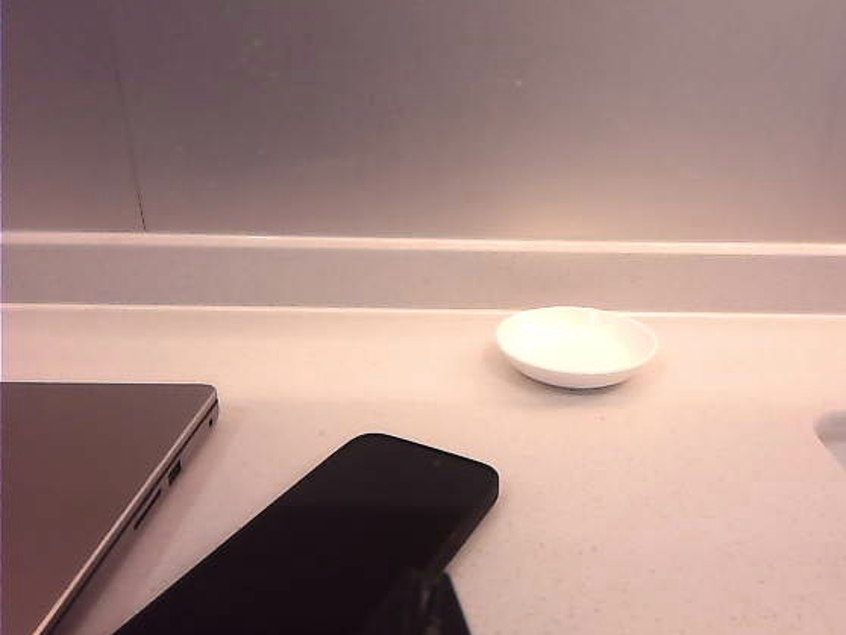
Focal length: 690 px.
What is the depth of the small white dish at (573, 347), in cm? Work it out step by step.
Real span ≈ 10.0 cm
Opposite edges: (499, 347), (657, 347)
Span in the image = 657 - 499 = 158 px
Distance = focal length * real span / span in the image = 690 * 10.0 / 158 = 43.7 cm
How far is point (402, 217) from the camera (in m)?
0.522
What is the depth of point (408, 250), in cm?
51.6
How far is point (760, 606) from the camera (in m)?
0.265
